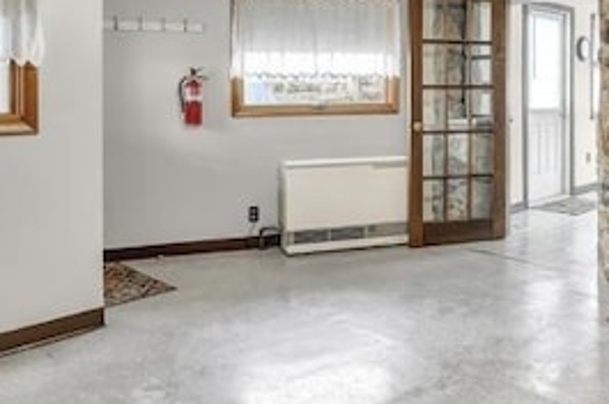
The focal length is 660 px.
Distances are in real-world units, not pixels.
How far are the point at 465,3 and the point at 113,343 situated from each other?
375 centimetres

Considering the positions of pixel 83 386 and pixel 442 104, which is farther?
pixel 442 104

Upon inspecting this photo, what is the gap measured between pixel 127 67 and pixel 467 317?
3107 mm

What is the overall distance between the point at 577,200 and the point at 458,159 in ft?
8.03

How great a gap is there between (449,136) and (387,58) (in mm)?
855

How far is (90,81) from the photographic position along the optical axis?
348cm

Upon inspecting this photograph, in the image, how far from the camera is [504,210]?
18.1 feet

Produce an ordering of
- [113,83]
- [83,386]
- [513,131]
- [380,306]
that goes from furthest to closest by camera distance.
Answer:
[513,131], [113,83], [380,306], [83,386]

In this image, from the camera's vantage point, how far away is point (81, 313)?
3.63 meters

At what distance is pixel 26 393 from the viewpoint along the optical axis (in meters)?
2.99

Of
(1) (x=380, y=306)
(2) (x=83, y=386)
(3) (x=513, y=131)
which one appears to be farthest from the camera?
(3) (x=513, y=131)

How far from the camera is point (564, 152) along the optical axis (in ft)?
24.2

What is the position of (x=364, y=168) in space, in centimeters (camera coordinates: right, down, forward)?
(51, -29, 531)

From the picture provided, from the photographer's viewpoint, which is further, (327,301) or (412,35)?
(412,35)

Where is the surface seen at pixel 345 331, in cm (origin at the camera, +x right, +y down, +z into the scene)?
(24, 65, 355)

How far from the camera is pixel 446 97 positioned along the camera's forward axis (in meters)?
5.44

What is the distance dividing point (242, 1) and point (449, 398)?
11.7ft

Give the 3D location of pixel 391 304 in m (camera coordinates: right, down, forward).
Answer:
(0.54, 0.58, 3.97)

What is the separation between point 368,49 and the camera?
541 centimetres

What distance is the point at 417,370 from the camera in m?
3.03

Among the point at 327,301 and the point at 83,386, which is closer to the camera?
the point at 83,386

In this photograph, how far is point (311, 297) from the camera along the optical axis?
4167mm

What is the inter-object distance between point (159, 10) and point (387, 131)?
2105 mm
